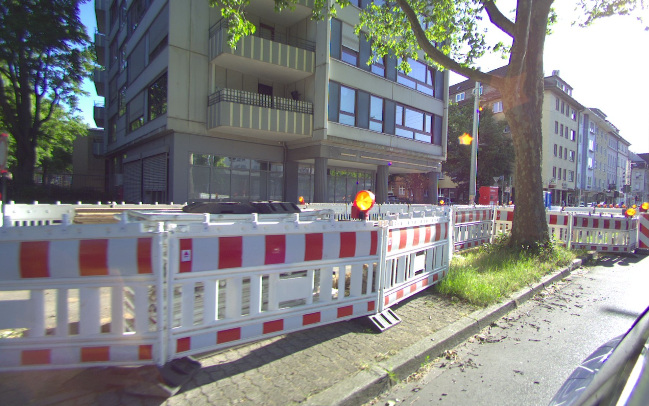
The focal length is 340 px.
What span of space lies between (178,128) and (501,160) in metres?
37.2

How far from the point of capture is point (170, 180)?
13.8 meters

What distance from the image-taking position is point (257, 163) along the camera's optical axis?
16014 millimetres

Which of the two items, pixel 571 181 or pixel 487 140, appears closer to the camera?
pixel 487 140

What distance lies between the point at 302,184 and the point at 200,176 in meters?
5.45

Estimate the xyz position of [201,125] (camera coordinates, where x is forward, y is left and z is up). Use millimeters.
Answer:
(14185, 4993, 3019)

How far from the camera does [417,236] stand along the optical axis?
4473 millimetres

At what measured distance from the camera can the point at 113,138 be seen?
24.6 metres

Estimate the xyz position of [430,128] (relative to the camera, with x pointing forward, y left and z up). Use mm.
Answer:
(21196, -6955, 4268)

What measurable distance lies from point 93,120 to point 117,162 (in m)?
7.56

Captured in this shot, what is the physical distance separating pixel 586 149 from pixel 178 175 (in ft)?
190

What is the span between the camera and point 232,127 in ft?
45.4

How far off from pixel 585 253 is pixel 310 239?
7110 millimetres

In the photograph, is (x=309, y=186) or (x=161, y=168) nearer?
(x=161, y=168)

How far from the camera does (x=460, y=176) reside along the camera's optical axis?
39.9 metres

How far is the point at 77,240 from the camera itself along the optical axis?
239cm

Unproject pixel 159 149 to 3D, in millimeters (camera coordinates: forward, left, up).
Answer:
(14491, 6939, 2078)

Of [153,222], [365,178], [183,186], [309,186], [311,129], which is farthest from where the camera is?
[365,178]

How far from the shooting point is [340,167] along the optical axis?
22037 millimetres

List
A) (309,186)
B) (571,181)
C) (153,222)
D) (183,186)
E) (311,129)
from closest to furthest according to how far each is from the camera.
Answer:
(153,222)
(183,186)
(311,129)
(309,186)
(571,181)

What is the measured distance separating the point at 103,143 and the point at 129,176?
925 centimetres

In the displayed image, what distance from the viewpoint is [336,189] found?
1940 cm

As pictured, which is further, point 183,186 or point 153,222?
point 183,186
